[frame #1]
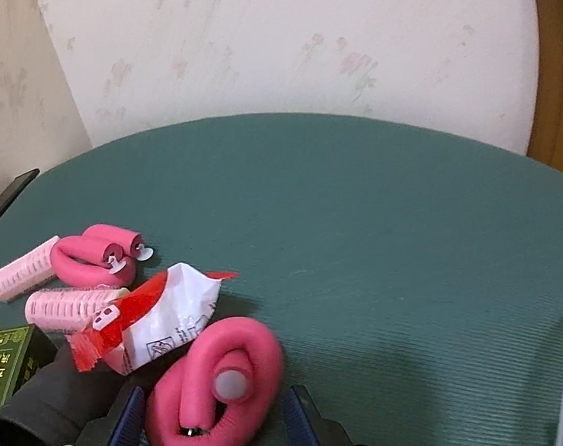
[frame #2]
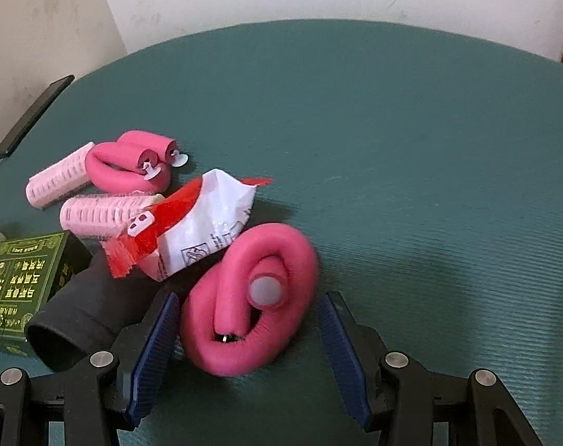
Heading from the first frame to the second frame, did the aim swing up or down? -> Down.
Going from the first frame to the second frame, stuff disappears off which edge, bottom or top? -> Top.
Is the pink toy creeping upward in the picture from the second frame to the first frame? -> No.
